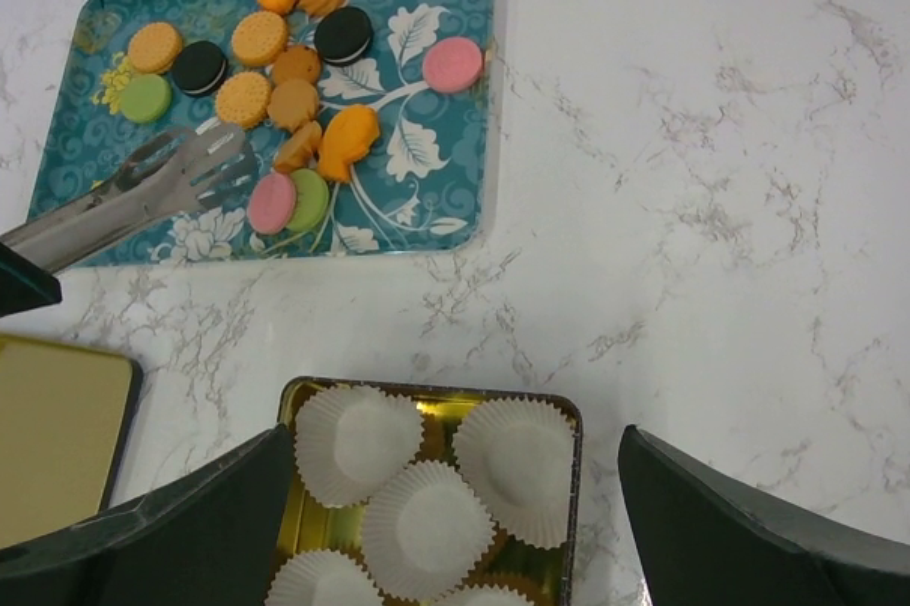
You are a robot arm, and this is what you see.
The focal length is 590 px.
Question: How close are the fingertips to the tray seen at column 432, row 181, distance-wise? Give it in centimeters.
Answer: 29.8 cm

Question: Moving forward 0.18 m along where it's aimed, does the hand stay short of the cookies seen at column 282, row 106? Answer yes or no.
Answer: yes

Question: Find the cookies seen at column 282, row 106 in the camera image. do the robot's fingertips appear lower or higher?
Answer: lower

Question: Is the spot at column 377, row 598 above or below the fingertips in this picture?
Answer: below

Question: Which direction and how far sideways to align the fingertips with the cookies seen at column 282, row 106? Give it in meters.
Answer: 0.127 m to the left

